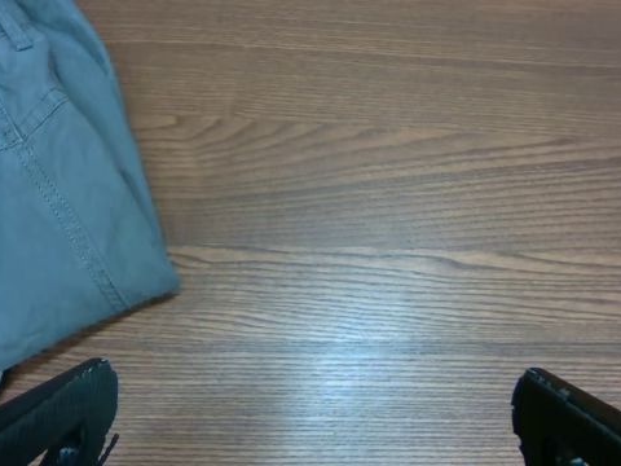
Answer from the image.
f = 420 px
1. Where is the grey cloth at (x=51, y=215) left-right relative to the gripper fingers, and how far?
16.1 centimetres to the left.
2. Camera-to-grey cloth at (x=51, y=215) range?
25.2 centimetres.
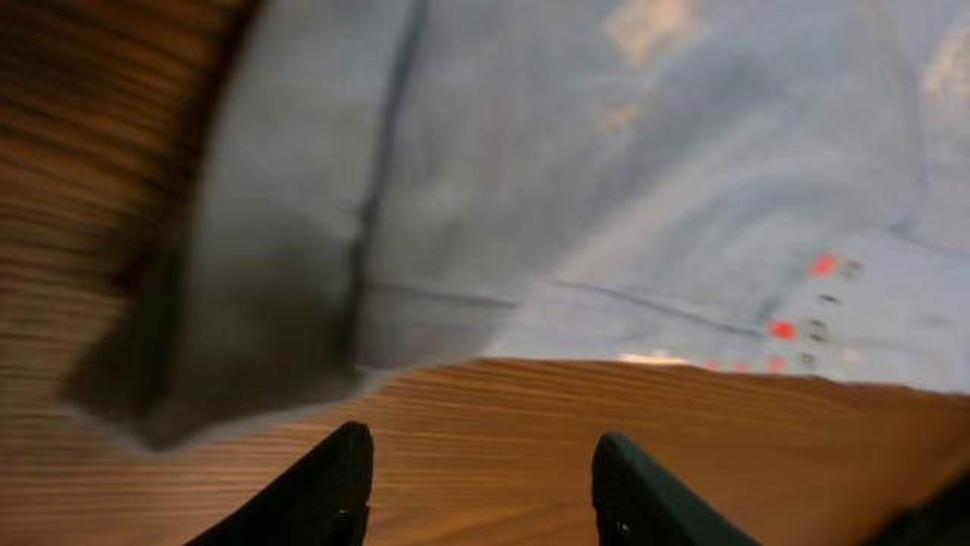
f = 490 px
3. Where is the grey cloth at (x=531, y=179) left-right relative to the gripper fingers, and how far?
1.3 centimetres to the right.
4. Camera-to-grey cloth range?
13.6 centimetres.
